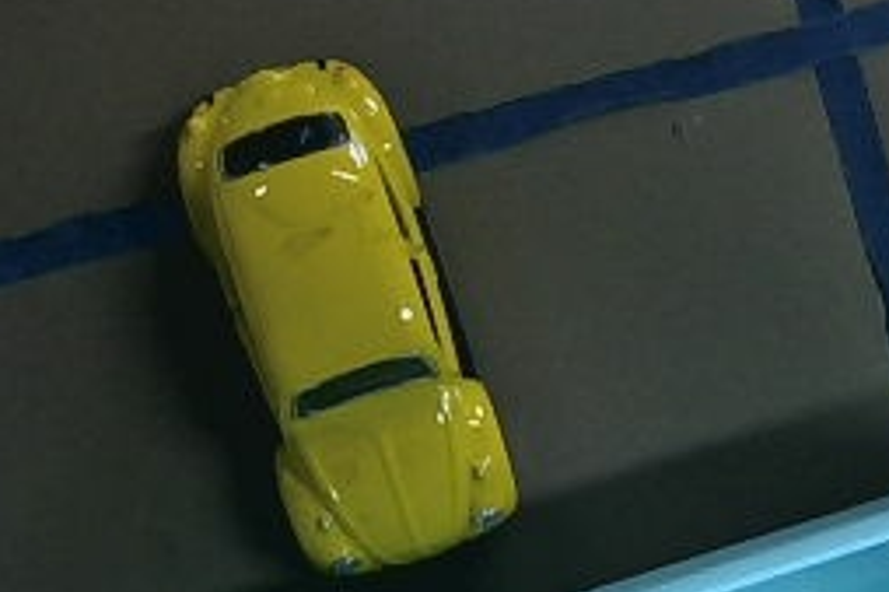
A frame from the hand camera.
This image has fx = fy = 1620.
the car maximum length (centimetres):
10
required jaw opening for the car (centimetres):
4
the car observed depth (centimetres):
32
